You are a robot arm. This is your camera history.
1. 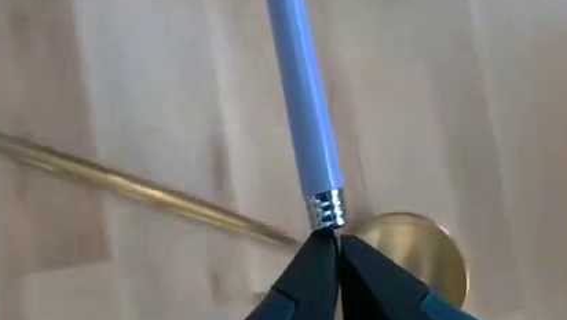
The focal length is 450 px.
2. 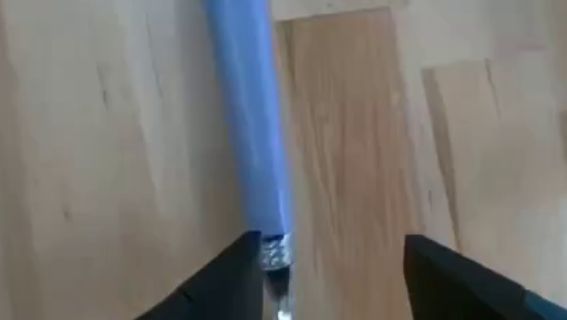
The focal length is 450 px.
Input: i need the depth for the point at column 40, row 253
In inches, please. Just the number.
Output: 4.9
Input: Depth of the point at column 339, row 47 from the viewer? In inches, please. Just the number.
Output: 5.5
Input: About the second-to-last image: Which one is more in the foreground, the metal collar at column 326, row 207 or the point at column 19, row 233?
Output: metal collar at column 326, row 207
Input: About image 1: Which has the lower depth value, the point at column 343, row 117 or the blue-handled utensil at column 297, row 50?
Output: blue-handled utensil at column 297, row 50
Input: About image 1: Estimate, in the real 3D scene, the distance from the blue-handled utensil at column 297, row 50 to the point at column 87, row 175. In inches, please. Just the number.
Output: 3.4
